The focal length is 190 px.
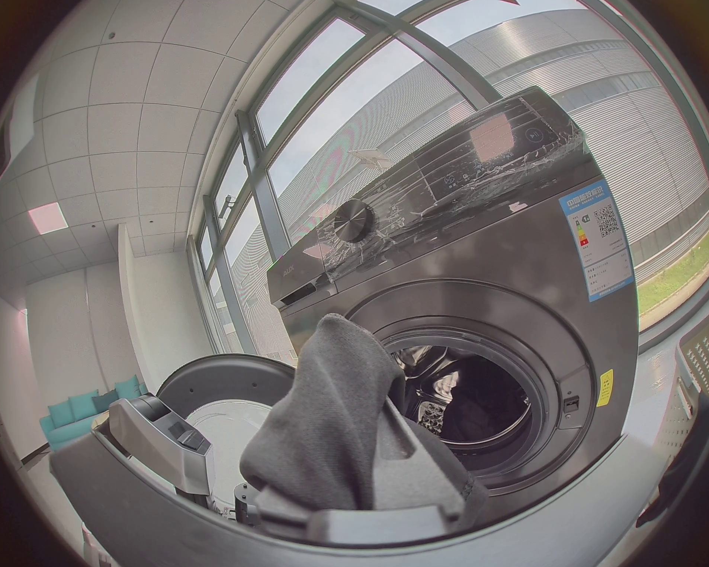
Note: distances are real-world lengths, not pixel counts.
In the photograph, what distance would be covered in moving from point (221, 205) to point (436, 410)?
3085 mm

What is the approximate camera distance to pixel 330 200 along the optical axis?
1.128 metres

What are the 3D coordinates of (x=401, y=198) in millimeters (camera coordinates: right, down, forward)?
(56, -101, 215)

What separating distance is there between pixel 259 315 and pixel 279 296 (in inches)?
70.43

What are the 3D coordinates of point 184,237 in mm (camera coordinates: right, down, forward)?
(-3370, -915, 3003)

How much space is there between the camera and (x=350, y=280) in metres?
0.285

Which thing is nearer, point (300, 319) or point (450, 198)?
point (450, 198)

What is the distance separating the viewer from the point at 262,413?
0.974ft

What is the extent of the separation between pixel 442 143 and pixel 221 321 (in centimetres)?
374.8

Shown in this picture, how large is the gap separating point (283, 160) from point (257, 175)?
28.1 centimetres

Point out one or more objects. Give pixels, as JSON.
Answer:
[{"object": "lit ceiling panel", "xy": [48, 218]}]

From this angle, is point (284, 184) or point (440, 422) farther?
point (284, 184)

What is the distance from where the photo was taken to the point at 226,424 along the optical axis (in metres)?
0.266

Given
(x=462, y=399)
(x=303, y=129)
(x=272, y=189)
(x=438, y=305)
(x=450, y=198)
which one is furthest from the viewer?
(x=272, y=189)

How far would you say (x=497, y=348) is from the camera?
7.33 inches

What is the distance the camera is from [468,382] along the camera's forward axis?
1.555ft

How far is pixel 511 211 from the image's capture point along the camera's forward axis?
0.494 ft

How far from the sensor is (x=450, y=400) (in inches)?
19.58
